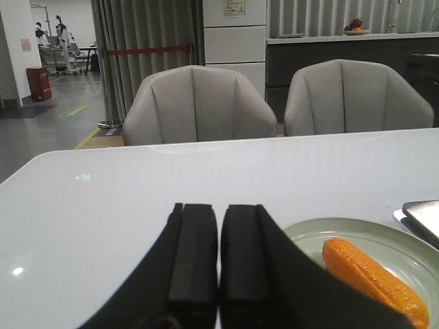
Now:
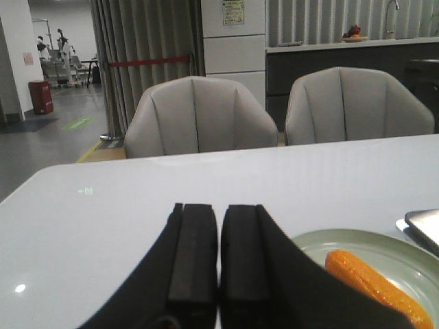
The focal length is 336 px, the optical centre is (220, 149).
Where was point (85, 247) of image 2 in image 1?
[83, 231]
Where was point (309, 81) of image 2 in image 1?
[309, 72]
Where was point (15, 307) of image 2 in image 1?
[12, 289]
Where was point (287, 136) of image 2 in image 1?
[286, 126]
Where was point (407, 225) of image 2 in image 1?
[404, 216]
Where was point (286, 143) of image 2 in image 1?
[285, 134]
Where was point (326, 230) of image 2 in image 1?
[324, 219]
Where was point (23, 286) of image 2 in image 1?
[21, 269]
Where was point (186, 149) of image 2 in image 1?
[184, 138]
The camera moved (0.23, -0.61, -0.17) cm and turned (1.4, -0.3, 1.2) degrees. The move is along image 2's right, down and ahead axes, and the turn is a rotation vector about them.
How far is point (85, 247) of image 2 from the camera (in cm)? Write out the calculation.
Same point in image 1: (83, 231)
Lens distortion: small
With the camera's turn undone = (83, 231) rotated by (-1.4, 0.3, -1.2) degrees = (86, 242)
Disparity in y = 242 − 247 = -5 px, too small to triangulate
Depth by eye ≈ 49.1 cm
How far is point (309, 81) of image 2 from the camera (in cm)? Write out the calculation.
Same point in image 1: (309, 72)
Lens distortion: small
With the camera's turn undone = (309, 72) rotated by (-1.4, 0.3, -1.2) degrees = (309, 79)
Disparity in y = 79 − 81 = -2 px, too small to triangulate
Depth by eye ≈ 118.2 cm
